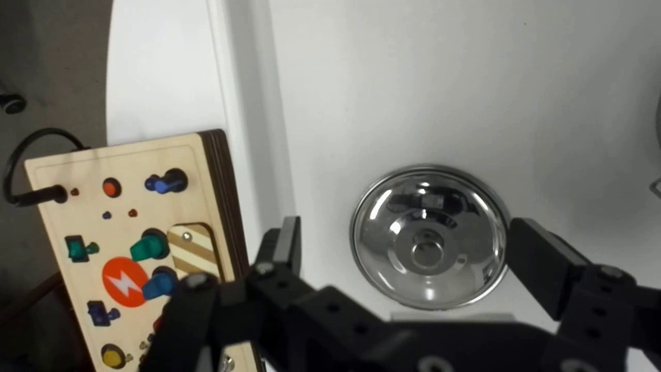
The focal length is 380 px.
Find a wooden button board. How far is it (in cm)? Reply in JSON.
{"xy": [141, 231], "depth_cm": 26.4}
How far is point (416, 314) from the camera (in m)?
0.25
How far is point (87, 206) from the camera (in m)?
0.27
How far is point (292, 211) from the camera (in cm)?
25.2
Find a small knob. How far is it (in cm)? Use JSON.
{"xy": [173, 182], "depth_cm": 23.2}
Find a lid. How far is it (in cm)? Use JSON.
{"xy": [430, 220], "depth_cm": 22.5}
